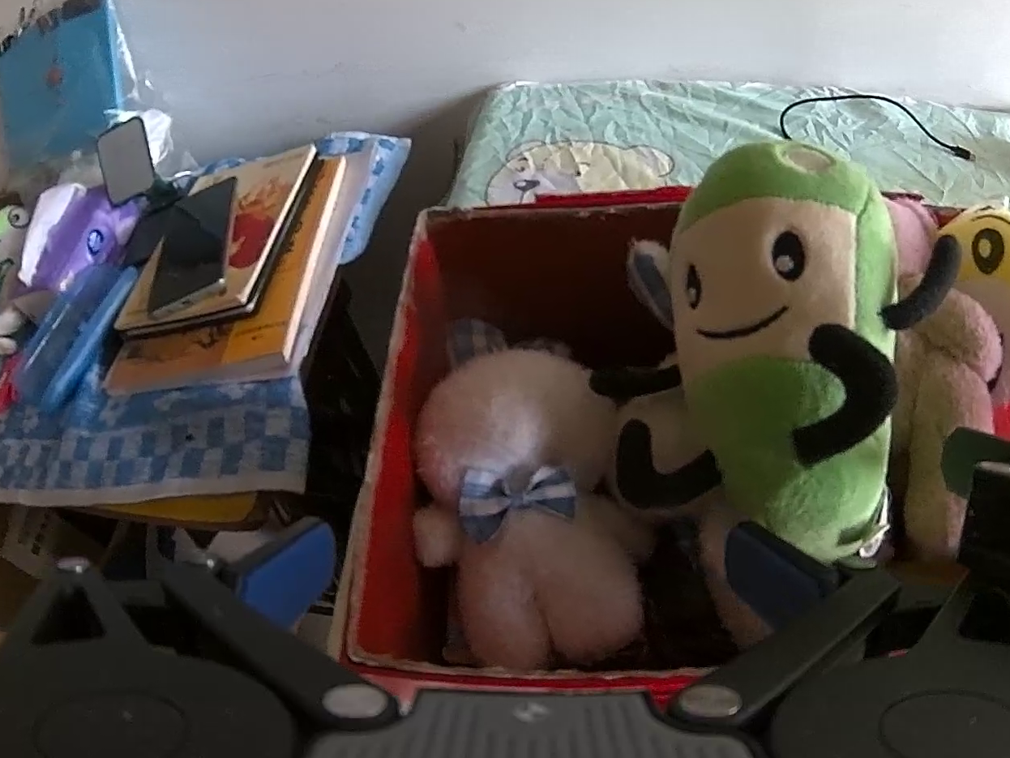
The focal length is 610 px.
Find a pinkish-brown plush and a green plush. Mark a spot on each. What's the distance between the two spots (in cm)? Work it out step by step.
Pinkish-brown plush: at (549, 588), depth ≈ 19.7 cm
Green plush: at (780, 265), depth ≈ 15.0 cm
Offset in the image plane ≈ 11.8 cm
Depth offset = 19.7 - 15.0 = 4.7 cm
Total distance = √(offset in the image plane² + depth offset²) = √(11.8² + 4.7²) = 12.7 cm
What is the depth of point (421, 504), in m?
0.217
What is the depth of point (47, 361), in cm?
39.6
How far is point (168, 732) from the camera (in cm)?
4.7
